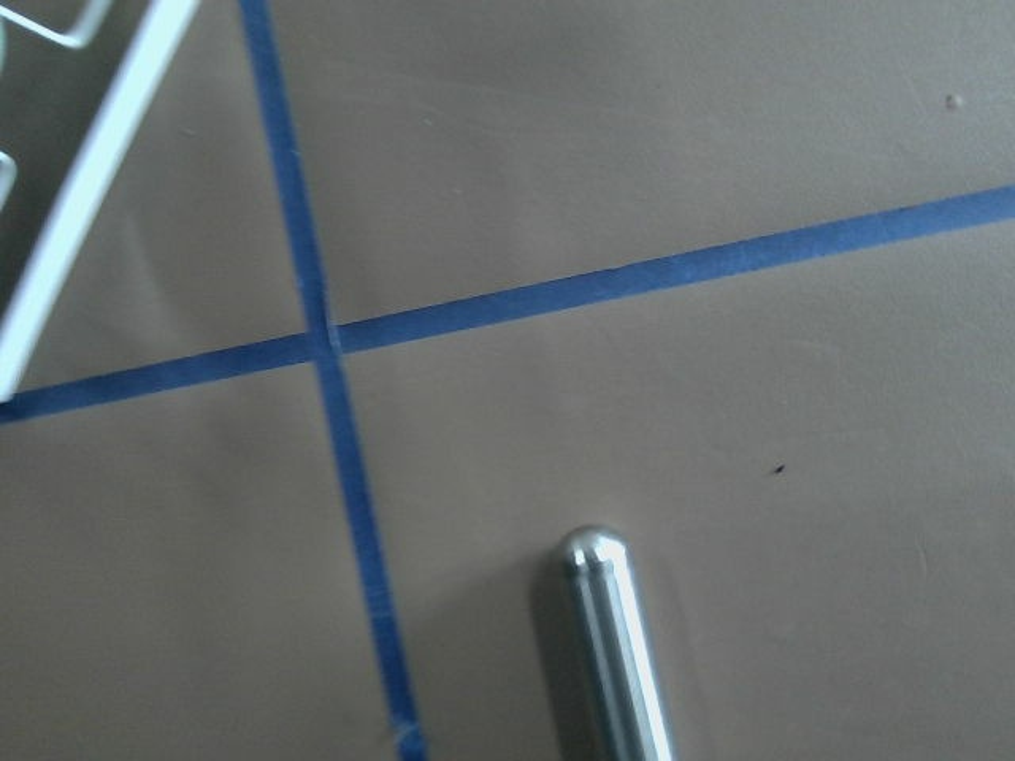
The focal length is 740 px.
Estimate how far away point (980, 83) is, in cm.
21.8
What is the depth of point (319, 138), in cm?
24.4
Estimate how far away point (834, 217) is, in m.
0.225
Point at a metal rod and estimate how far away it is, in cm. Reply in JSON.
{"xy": [593, 554], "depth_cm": 23.2}
